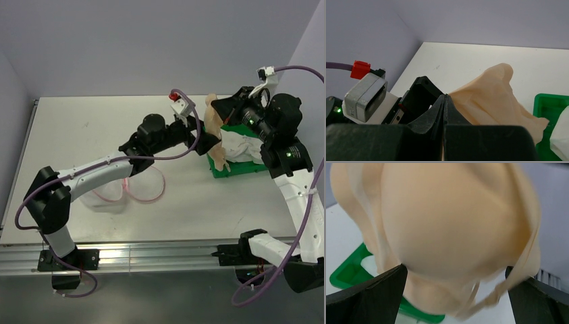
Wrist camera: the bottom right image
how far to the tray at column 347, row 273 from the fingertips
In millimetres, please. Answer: Looks like 346 mm.
